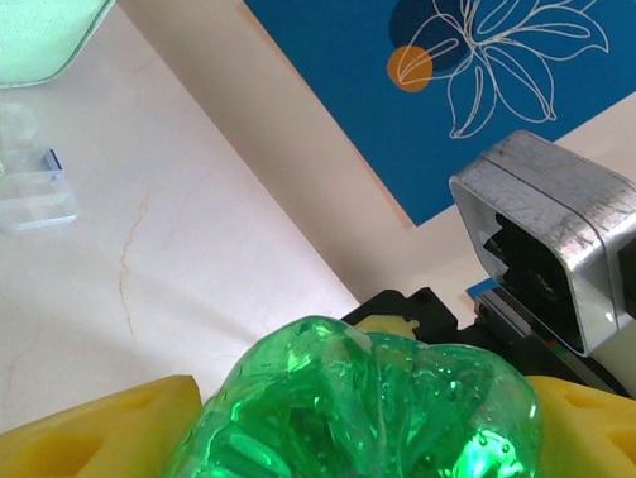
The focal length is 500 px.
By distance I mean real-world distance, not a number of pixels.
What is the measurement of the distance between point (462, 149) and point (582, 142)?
0.493 feet

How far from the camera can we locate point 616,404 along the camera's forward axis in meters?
0.075

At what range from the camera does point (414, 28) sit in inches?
24.40

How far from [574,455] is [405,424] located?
2.4 cm

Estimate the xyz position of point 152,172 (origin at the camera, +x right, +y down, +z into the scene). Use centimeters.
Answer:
(-19.5, -7.9, 59.9)

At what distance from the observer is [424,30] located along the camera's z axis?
61.6 centimetres

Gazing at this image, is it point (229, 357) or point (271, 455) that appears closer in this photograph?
point (271, 455)

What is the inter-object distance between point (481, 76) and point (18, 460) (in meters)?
0.642

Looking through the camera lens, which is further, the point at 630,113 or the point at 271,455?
the point at 630,113

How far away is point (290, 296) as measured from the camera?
2.176 feet

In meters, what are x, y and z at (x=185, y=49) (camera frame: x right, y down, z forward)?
(-0.202, -0.288, 0.758)

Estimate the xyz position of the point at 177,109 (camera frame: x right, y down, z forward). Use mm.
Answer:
(-191, -177, 684)

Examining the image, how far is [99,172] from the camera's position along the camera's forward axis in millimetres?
546

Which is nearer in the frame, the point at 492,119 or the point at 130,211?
the point at 130,211

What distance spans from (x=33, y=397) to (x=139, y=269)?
0.156 m

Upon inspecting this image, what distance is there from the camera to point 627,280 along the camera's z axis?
95mm

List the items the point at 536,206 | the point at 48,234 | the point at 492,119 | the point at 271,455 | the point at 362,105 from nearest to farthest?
the point at 271,455, the point at 536,206, the point at 48,234, the point at 492,119, the point at 362,105

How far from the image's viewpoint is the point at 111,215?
1.744ft

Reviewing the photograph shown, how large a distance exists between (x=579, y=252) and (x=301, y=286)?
60.4cm

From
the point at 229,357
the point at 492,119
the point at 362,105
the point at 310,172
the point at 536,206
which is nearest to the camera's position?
the point at 536,206

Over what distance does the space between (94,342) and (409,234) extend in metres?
0.456

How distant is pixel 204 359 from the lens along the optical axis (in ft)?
1.730

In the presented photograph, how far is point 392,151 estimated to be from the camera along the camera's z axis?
702 mm
